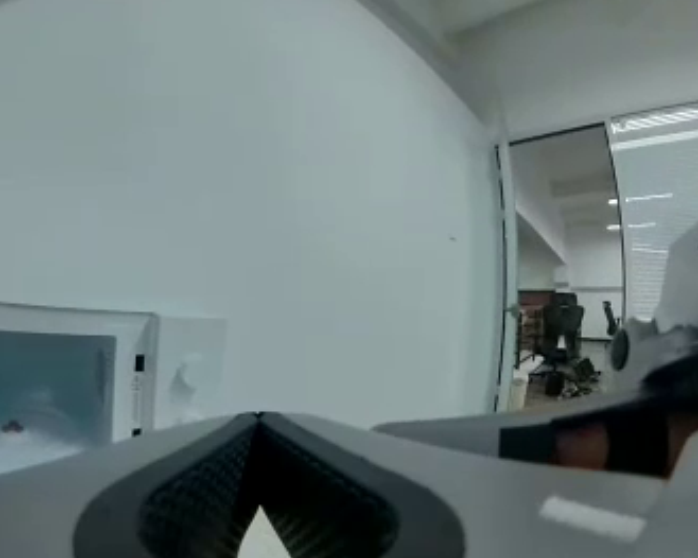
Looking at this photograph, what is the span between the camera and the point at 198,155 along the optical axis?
0.693 m

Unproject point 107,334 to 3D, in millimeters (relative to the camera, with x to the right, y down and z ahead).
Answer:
(-274, 69, 298)

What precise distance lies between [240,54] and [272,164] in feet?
1.173

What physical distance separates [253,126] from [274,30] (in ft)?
1.319

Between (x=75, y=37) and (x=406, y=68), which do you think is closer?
(x=75, y=37)

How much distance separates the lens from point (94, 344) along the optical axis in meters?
0.288

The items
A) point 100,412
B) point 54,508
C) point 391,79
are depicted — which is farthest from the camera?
point 391,79

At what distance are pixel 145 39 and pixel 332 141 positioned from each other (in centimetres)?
66.5

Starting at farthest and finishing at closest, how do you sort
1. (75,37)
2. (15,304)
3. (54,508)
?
(75,37) → (15,304) → (54,508)

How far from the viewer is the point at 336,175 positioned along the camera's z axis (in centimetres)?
106.4

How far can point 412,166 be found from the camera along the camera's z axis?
1.435 metres

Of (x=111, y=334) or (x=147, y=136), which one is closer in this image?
(x=111, y=334)

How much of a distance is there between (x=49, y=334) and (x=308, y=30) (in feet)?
4.104

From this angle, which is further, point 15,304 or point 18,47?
point 18,47

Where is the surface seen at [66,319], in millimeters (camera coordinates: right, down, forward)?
(-302, 50, 261)

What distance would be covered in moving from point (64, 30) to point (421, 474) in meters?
0.950

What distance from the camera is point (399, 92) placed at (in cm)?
141.5

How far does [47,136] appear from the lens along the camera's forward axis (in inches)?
16.75

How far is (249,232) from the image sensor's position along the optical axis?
813 mm

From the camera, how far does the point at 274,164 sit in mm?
874

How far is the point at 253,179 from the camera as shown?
0.820 m

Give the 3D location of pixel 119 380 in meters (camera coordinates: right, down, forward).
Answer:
(-0.268, 0.130, 0.312)
